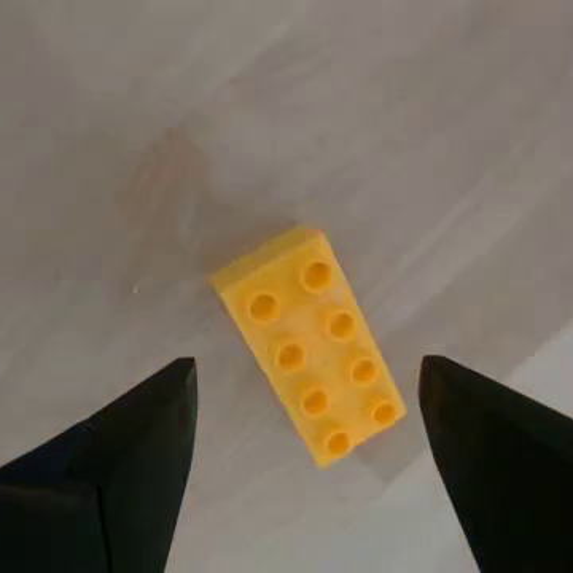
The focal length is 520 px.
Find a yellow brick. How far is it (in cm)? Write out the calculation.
Pixel: (312, 344)
Edges: (265, 372), (362, 317)
Size in pixels = √((362 − 265)² + (372 − 317)²) = 112 px
Real size ≈ 3.0 cm
Depth = focal length × real size / size in pixels = 520 × 3.0 / 112 = 13.9 cm
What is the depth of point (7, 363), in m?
0.138
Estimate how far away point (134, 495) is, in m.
0.069
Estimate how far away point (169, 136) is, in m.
0.135
